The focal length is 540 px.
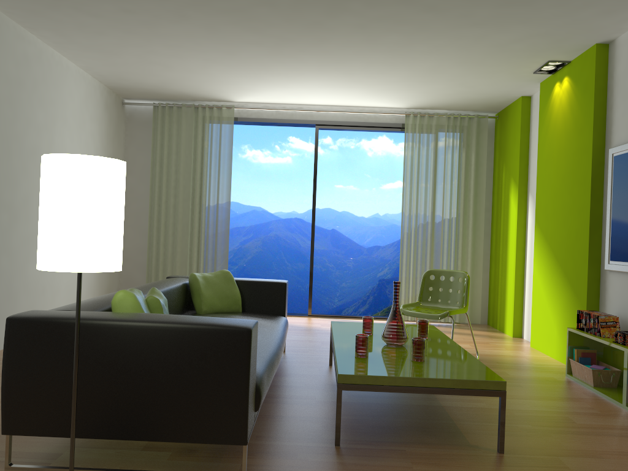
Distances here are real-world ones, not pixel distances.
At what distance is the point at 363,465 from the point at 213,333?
905mm

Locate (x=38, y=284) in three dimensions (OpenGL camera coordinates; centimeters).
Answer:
(-248, -44, -489)

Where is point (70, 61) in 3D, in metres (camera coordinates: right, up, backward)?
(-2.39, 1.71, -5.34)

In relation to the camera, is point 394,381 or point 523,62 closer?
point 394,381

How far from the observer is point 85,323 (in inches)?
86.7

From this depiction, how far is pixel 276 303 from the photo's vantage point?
451cm

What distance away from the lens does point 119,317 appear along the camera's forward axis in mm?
2248

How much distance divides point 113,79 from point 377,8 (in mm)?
3346

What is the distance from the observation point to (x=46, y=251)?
183 cm

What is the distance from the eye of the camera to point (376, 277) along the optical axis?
1295 centimetres

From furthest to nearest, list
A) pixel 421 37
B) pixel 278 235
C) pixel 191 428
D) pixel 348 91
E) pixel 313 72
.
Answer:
pixel 278 235 → pixel 348 91 → pixel 313 72 → pixel 421 37 → pixel 191 428

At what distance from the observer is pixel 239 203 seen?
12820mm

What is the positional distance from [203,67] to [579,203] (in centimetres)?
367

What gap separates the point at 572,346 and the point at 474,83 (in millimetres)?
2771

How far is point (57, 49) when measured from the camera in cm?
500

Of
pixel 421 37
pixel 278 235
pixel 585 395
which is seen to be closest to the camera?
pixel 585 395

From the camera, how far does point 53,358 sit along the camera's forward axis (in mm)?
2195

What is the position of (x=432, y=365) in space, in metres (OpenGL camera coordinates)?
(0.63, -0.69, -2.88)

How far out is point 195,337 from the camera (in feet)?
7.20

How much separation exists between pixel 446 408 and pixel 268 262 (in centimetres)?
987

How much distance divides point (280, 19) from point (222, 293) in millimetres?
2150

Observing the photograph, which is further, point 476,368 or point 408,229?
point 408,229

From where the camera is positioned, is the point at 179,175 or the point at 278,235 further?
the point at 278,235
